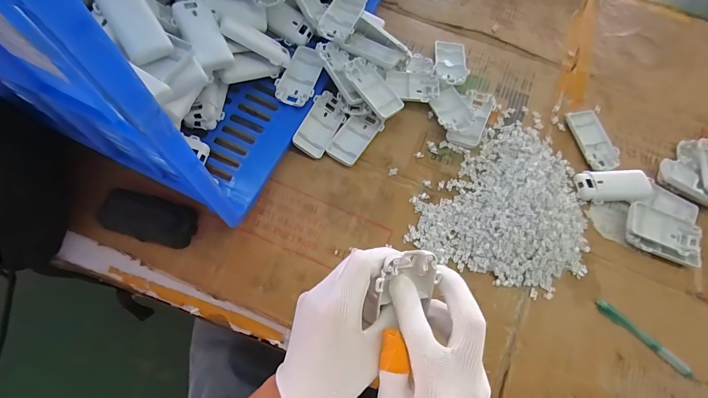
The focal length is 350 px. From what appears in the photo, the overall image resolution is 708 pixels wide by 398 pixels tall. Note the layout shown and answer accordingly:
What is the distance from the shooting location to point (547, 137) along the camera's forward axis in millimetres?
510

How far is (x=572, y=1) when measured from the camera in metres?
0.617

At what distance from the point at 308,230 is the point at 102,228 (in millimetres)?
250

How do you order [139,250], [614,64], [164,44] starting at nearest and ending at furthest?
[164,44]
[139,250]
[614,64]

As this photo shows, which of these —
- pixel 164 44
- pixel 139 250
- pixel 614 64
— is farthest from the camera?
pixel 614 64

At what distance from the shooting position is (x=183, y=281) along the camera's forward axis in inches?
16.44

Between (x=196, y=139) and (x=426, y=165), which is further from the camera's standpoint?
(x=426, y=165)

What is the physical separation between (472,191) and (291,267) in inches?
10.16

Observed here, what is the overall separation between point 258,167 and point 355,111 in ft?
0.514

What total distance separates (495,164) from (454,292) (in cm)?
27.9

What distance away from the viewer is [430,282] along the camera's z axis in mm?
276

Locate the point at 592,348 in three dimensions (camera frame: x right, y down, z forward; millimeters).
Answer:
(285, 179, 417)

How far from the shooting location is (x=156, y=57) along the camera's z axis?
1.213ft

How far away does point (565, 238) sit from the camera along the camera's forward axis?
446 millimetres

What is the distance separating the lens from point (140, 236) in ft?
1.393

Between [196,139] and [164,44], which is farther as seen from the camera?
[196,139]

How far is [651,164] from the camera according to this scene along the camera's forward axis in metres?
0.506

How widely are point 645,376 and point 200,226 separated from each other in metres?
0.563

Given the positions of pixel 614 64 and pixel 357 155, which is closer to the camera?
pixel 357 155

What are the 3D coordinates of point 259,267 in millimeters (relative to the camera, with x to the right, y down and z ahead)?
(-116, 84, 430)

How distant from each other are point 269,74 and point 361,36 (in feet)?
0.493

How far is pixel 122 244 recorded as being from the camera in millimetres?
423

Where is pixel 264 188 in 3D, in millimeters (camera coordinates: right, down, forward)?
(-117, -14, 459)
